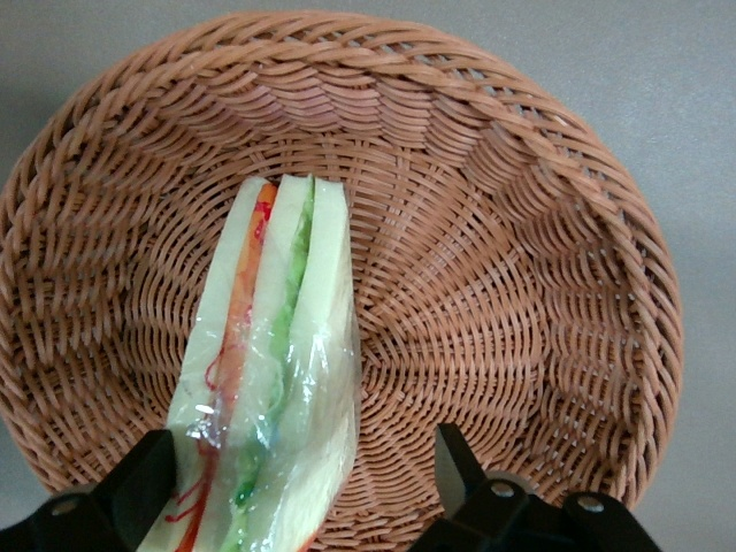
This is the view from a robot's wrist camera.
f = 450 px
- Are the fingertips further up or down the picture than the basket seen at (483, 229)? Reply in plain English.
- In the picture, the fingertips appear further down.
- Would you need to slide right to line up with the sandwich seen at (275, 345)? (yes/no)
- No.
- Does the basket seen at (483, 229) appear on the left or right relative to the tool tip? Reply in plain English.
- With the gripper as reference, the basket seen at (483, 229) sits to the right.
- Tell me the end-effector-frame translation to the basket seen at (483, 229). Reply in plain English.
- Measured from the fingertips in the gripper frame, the basket seen at (483, 229) lies 6.3 cm to the right, 6.9 cm up and 4.9 cm forward.
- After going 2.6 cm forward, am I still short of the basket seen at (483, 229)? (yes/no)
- Yes.
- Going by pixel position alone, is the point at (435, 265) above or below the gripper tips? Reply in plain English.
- In the photo, the point at (435, 265) is above the gripper tips.
